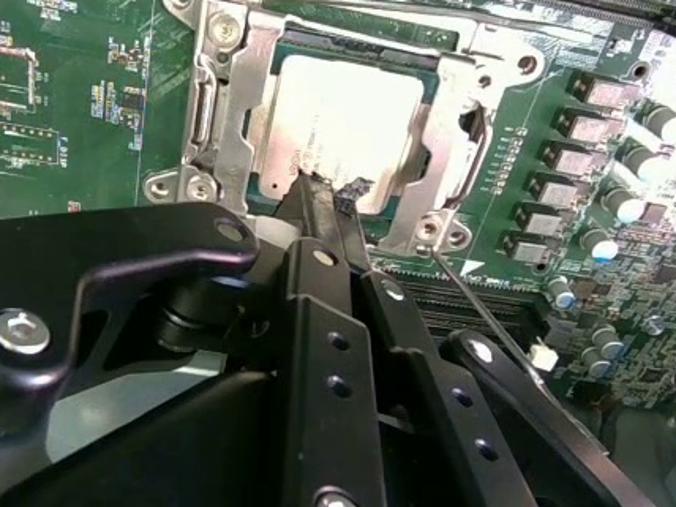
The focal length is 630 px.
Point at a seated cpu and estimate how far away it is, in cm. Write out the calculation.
Position in the image: (343, 116)
Opposite edges: (256, 121), (411, 145)
Apparent size = √((411 - 256)² + (145 - 121)²) = 157 px
Real size ≈ 4.3 cm
Depth = focal length × real size / apparent size = 630 × 4.3 / 157 = 17.3 cm
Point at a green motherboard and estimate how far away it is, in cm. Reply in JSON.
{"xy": [35, 116], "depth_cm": 17.6}
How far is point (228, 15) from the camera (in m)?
0.156
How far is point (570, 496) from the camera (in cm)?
9.3
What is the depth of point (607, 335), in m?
0.217
